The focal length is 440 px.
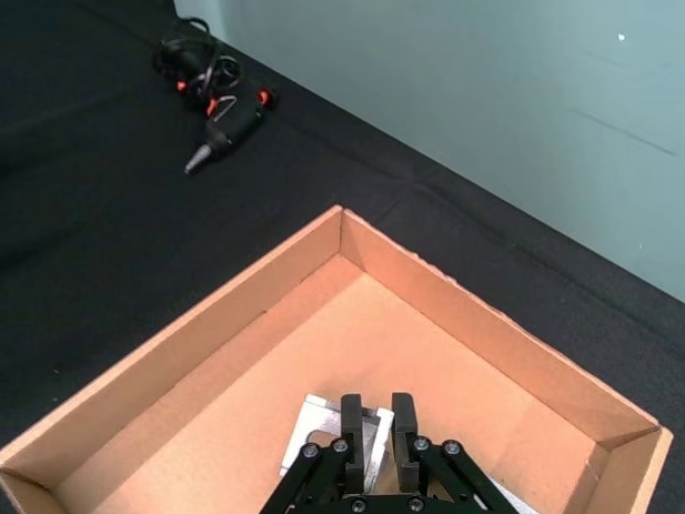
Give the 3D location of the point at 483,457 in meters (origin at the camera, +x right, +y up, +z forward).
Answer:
(0.070, -0.100, 0.217)

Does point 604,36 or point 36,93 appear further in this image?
point 604,36

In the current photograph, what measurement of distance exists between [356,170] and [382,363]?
0.166 metres

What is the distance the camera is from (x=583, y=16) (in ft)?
1.520

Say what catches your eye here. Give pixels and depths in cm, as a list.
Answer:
- angle iron [320,424]: 17.5 cm

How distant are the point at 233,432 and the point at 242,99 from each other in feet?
0.853

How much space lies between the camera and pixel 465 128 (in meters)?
0.647

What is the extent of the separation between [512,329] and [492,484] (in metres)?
0.116

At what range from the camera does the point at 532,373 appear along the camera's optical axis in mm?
231

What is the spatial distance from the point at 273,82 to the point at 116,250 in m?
0.223

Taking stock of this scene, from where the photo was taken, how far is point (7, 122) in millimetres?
357

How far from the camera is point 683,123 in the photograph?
456 millimetres

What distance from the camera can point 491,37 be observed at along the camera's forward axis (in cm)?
54.4

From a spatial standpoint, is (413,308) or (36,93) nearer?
(413,308)

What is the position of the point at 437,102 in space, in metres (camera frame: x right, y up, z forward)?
(0.144, 0.233, 0.657)

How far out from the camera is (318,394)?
23.1 centimetres

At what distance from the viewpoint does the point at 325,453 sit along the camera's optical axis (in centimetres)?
13.7

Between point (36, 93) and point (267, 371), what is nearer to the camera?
point (267, 371)
